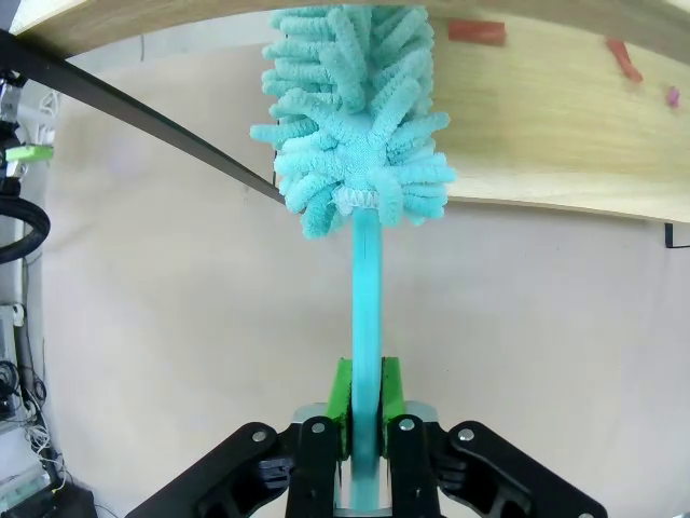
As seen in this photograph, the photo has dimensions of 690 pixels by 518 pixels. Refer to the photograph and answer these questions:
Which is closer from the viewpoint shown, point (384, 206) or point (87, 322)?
point (384, 206)

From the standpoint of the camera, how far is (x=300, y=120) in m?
0.13

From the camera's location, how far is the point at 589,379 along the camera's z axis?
1.059 ft

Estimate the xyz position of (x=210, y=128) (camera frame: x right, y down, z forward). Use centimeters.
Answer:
(-13.9, -15.7, 40.5)

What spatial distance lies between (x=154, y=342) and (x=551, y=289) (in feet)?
1.43

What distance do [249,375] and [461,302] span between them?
0.756ft

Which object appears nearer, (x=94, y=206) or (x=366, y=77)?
(x=366, y=77)

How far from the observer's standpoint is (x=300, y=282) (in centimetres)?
38.8

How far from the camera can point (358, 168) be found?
122mm

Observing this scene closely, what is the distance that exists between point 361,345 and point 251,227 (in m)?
0.30

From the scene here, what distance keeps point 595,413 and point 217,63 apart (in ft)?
1.85

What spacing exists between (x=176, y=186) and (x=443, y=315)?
0.32m

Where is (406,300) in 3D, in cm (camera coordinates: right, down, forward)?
(6.7, 2.8, 36.4)

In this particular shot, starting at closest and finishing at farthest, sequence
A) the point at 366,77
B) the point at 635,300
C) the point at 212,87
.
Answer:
the point at 366,77 → the point at 635,300 → the point at 212,87

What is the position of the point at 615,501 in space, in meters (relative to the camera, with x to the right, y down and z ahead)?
(0.319, 0.264, 0.310)

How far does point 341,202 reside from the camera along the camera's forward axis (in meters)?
0.12

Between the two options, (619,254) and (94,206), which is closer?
(619,254)

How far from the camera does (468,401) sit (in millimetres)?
353

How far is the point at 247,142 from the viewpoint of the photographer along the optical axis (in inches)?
15.55

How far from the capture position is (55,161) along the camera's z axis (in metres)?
0.47

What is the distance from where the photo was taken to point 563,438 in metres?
0.33

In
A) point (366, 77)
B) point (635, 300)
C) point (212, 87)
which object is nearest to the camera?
point (366, 77)

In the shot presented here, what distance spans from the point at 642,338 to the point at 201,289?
0.47 m
